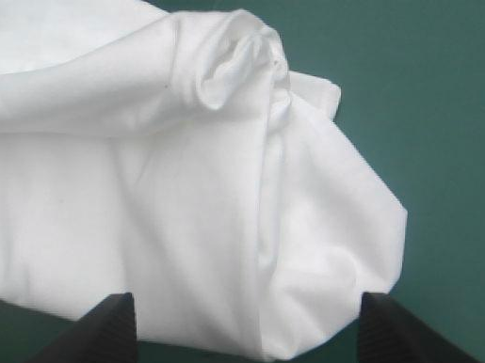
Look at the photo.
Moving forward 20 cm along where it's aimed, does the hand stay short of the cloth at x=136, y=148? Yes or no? No
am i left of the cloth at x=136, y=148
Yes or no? No
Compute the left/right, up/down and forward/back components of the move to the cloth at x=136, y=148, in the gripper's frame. Left 4.8 cm, up 2.2 cm and forward 10.2 cm
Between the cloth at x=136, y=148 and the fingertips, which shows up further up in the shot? The cloth at x=136, y=148
